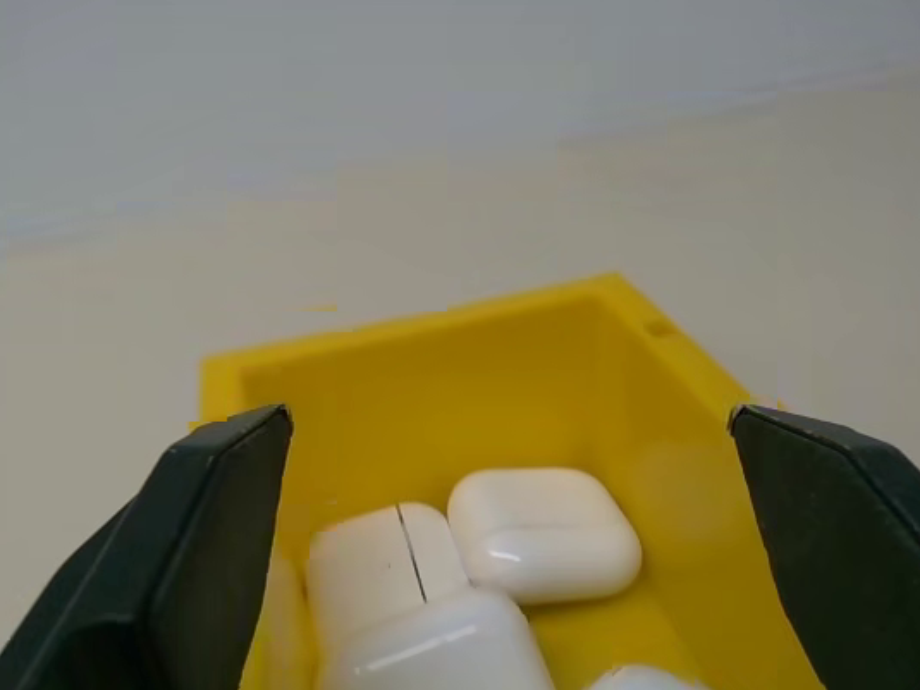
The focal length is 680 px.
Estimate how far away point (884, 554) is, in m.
0.068
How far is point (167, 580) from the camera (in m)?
0.061
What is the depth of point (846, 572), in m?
0.074
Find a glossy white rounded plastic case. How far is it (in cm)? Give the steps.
Position in the image: (544, 535)
Endpoints: (456, 539), (632, 531)
Size in the image = √((632 - 456)² + (539 - 531)²) = 176 px
True size ≈ 5.2 cm
Depth = focal length × true size / size in the image = 680 × 5.2 / 176 = 20.1 cm
